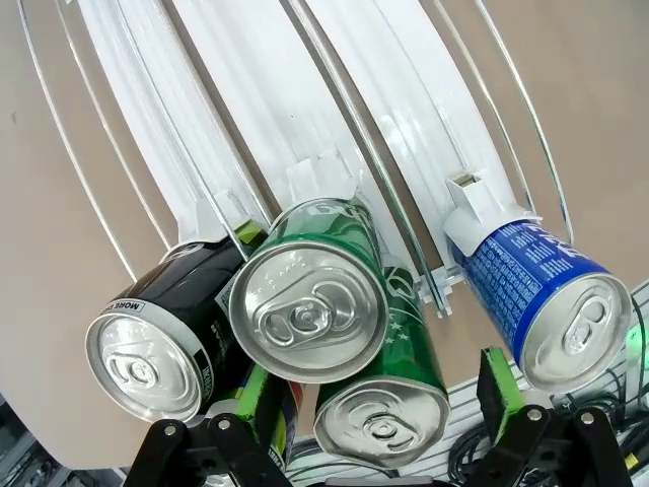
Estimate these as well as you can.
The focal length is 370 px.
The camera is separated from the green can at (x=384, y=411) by 12 cm.
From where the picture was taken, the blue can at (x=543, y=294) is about 11 cm away.
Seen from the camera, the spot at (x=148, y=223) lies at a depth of 26 cm.
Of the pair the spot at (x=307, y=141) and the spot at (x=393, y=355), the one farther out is the spot at (x=307, y=141).
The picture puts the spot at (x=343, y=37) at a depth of 20 cm.
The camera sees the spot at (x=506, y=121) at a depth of 22 cm.
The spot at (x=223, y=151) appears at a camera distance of 23 cm.
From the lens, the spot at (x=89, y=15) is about 20 cm away.
